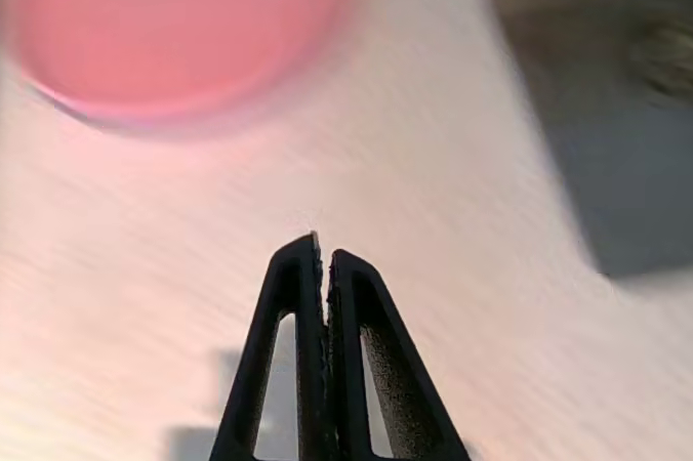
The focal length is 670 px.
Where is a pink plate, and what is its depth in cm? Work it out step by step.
Position in the image: (175, 6)
Opposite edges: (9, 17), (340, 17)
Span in pixels = 340 − 9 = 331 px
Actual span ≈ 18.1 cm
Depth = focal length × actual span ÷ span in pixels = 670 × 18.1 ÷ 331 = 36.6 cm
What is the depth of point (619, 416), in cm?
26.8
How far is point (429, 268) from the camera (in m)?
0.30
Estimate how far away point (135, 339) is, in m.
0.30
